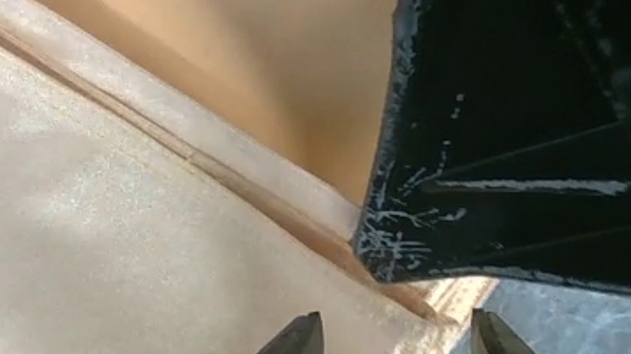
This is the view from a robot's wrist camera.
(1) How far must the arm move sideways so the gripper is aligned with the cloth at pixel [53, 215]? No need to be exact. Write numbers in words.
Solution: Eight centimetres to the left
(2) Let me know the depth of the cloth at pixel [53, 215]. No need to be exact. Write numbers in words.
Solution: Sixteen centimetres
